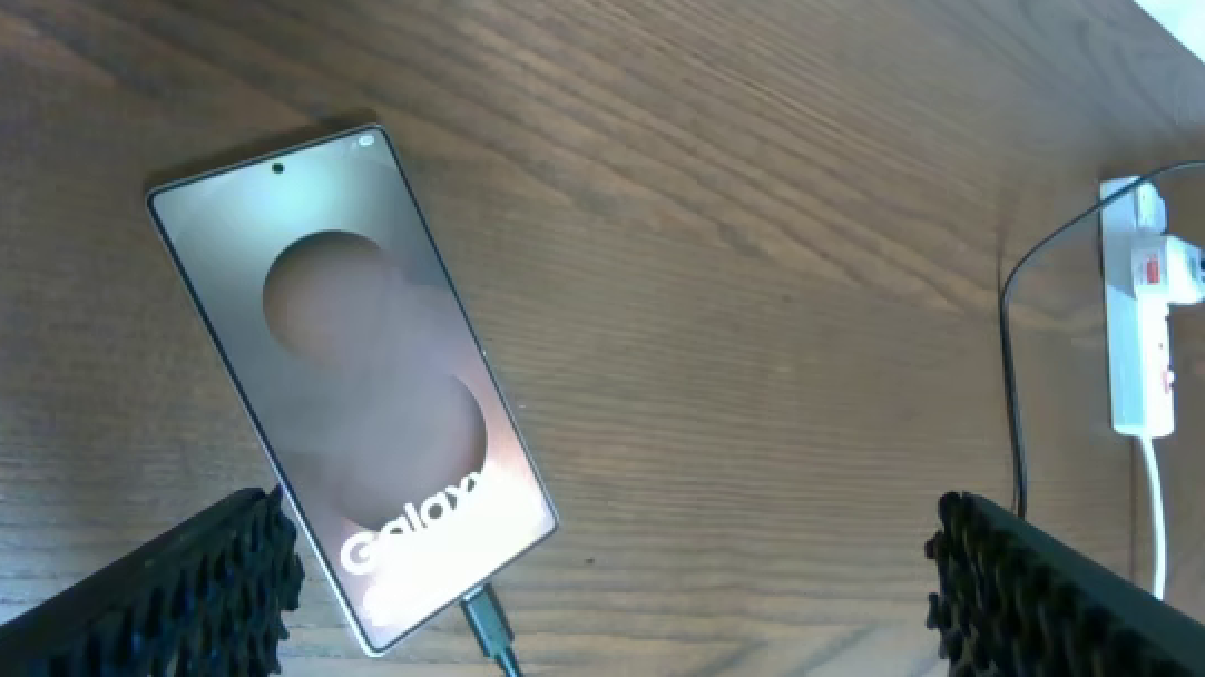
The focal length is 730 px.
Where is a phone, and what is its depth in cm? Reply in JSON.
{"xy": [297, 239], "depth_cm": 23.4}
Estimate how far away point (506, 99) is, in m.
0.294
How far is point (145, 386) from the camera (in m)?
0.213
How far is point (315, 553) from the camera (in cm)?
23.3
